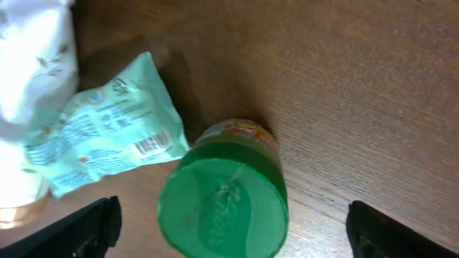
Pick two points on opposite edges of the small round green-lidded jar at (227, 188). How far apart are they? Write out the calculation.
Real span ≈ 6.1 cm
Endpoints: (163, 188), (285, 188)
Span in pixels = 285 - 163 = 122 px
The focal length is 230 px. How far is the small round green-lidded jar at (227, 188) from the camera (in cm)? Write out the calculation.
Depth = focal length * real span / span in pixels = 230 * 6.1 / 122 = 11.5 cm
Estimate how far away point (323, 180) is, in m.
0.190
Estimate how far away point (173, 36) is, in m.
0.178
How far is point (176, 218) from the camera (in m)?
0.118
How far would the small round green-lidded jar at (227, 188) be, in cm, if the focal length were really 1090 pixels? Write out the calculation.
Depth = focal length * real span / span in pixels = 1090 * 6.1 / 122 = 54.5 cm
